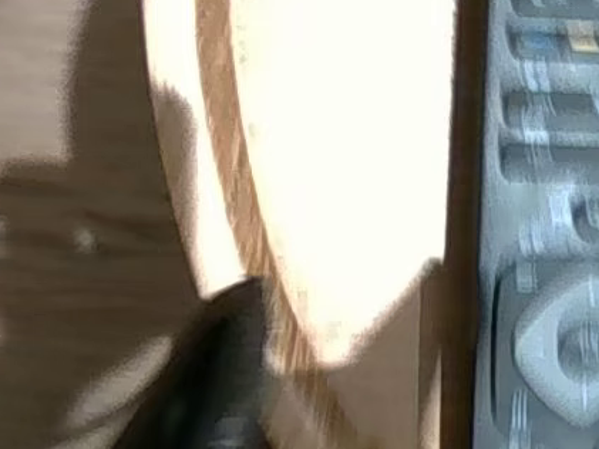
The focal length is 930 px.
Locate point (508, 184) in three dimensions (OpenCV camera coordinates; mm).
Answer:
(43, -8, 188)

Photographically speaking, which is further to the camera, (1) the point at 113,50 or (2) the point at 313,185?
(1) the point at 113,50

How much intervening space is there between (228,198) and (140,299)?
2.122ft

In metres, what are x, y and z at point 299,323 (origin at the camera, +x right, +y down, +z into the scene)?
(0.000, 0.022, 0.205)

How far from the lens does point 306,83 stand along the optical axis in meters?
0.204

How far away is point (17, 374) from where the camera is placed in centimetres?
81.9

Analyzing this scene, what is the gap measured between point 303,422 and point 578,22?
0.101 metres

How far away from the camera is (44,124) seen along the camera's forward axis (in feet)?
2.707

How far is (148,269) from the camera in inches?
32.55

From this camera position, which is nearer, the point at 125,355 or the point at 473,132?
the point at 473,132

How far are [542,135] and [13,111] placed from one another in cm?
70.0

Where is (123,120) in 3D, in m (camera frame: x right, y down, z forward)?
(-0.147, -0.087, 0.832)

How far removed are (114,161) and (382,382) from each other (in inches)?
25.68

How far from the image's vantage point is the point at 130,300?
0.825 meters

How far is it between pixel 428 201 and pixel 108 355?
25.94 inches

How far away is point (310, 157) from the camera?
0.204 metres

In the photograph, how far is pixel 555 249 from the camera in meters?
0.188

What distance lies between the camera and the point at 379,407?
207 mm

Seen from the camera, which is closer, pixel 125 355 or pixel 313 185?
pixel 313 185

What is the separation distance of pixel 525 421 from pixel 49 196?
2.247 ft

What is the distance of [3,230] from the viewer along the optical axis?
0.819 m
